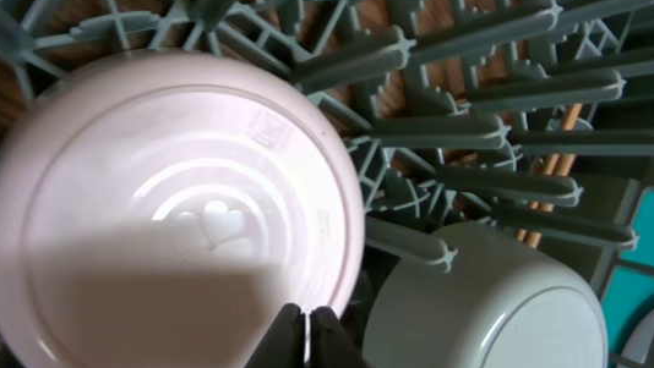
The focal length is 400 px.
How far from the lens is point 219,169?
0.095 m

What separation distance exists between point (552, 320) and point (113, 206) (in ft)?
0.547

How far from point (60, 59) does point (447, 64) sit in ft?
0.680

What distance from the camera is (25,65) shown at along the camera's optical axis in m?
0.143

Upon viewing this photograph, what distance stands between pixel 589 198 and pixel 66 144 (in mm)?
317

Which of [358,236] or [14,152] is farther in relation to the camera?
[358,236]

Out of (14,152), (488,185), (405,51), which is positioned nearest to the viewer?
(14,152)

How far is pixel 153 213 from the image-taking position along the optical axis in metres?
0.092

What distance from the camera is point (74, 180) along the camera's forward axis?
0.083 meters

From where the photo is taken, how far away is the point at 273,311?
0.355ft

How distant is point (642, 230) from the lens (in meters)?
0.364

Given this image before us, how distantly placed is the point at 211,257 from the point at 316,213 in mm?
30

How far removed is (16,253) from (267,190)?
5.6cm

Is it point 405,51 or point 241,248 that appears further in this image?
point 405,51

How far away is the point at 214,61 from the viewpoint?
93 millimetres

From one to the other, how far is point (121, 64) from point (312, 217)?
0.196ft

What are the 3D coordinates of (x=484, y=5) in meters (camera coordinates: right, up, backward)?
(0.101, 0.115, -0.258)

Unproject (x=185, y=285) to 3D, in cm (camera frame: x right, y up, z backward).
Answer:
(-3.5, -2.5, -9.8)

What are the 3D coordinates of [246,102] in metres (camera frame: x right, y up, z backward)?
(-0.019, 0.020, -0.095)

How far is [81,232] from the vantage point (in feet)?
0.280

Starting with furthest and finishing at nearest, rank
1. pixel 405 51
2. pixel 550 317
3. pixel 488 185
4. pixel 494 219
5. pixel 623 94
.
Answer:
pixel 623 94 > pixel 494 219 > pixel 488 185 > pixel 550 317 > pixel 405 51

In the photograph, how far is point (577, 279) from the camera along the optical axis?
0.572ft

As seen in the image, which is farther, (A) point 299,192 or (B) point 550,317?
(B) point 550,317
